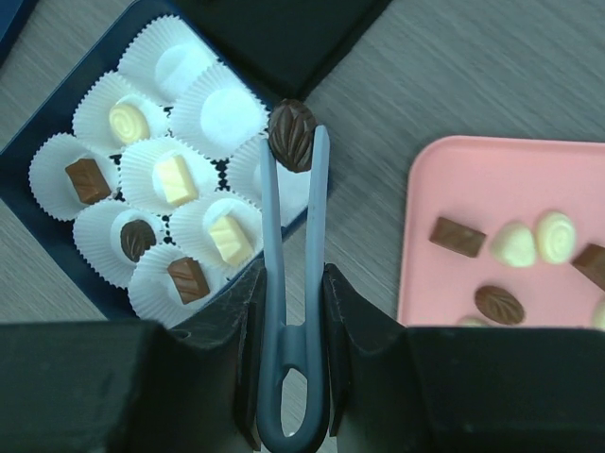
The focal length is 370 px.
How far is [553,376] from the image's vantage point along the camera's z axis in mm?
31

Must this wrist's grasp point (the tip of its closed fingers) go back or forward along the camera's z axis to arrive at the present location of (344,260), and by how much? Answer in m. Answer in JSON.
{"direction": "forward", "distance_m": 0.141}

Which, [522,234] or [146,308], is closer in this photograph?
[522,234]

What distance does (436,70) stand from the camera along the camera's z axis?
0.906 ft

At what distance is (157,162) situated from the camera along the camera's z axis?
28.3cm

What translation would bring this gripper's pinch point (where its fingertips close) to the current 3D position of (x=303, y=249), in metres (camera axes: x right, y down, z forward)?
(0.003, 0.001, 0.144)

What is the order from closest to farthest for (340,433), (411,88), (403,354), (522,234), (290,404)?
(403,354), (340,433), (522,234), (411,88), (290,404)

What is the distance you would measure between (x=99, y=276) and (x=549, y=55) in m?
0.370

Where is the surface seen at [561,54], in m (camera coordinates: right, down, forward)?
(0.187, -0.125, 0.266)

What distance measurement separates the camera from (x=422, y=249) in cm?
28.0

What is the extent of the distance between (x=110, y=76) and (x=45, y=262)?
0.171 meters

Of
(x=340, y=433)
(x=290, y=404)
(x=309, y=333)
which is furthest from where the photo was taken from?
(x=290, y=404)

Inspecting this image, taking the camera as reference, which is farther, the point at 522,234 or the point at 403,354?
the point at 522,234

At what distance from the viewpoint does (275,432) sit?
3.78 inches

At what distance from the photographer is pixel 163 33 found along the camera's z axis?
0.898 feet

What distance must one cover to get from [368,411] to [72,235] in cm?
29.3

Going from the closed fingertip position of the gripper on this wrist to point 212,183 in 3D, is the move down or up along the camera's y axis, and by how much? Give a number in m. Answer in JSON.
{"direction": "up", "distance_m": 0.050}

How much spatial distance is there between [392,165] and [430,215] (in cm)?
4.7

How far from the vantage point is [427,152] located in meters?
0.271

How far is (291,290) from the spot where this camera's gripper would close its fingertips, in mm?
150

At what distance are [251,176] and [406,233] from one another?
12.3 cm

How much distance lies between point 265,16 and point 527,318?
0.991 feet

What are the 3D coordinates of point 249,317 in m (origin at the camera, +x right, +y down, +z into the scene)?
(-0.013, 0.022, 0.089)

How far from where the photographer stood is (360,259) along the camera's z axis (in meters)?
0.288

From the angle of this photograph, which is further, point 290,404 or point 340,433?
point 290,404

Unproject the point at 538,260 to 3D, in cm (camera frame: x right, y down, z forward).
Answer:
(17.4, 2.6, 27.2)

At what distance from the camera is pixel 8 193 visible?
26.4cm
